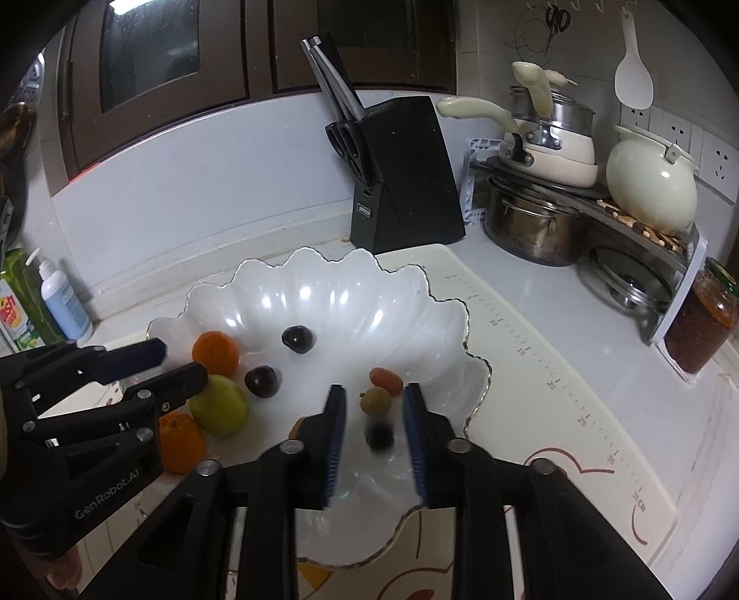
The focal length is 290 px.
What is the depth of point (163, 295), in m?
0.379
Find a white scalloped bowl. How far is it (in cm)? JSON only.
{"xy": [368, 317], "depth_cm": 27.7}
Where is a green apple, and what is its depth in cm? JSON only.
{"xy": [219, 409], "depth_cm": 18.1}
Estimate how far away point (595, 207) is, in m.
0.277
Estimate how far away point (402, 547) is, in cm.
14.3
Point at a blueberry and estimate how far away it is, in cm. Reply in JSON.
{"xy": [299, 338], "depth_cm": 25.8}
